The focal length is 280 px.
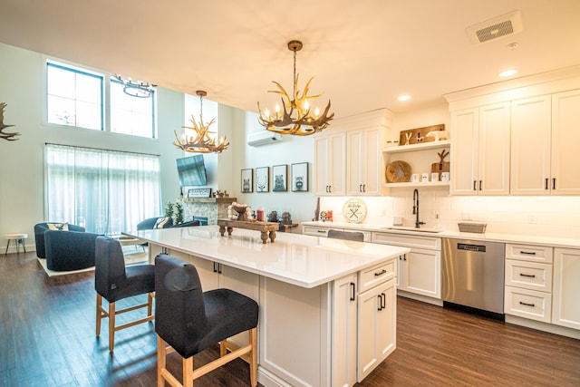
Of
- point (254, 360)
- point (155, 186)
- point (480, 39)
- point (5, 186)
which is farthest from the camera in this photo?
point (155, 186)

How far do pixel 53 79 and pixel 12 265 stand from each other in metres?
4.70

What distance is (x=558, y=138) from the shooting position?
2984 mm

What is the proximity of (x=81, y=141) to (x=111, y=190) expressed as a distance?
1.44 metres

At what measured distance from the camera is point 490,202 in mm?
3676

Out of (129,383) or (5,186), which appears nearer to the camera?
(129,383)

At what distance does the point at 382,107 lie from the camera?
4273 millimetres

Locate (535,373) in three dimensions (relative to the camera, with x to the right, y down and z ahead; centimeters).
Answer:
(194, 143, 218)

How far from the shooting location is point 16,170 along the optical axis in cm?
645

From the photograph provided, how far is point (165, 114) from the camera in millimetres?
8656

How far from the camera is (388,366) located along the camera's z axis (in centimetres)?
224

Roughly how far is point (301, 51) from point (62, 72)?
782cm

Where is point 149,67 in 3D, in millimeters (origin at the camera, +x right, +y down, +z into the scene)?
(-1517, -1365, 2984)

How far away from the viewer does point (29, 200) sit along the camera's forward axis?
259 inches

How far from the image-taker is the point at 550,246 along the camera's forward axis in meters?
2.79

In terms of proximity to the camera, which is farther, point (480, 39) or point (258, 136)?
point (258, 136)

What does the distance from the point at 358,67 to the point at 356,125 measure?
68.7 inches

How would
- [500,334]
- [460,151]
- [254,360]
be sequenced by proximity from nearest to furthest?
[254,360] < [500,334] < [460,151]

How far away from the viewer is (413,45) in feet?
8.25

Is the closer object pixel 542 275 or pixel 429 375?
pixel 429 375

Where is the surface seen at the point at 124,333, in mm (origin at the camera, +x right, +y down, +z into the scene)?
(-1680, 1418, 2799)

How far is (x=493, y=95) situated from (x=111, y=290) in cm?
460

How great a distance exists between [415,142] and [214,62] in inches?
123
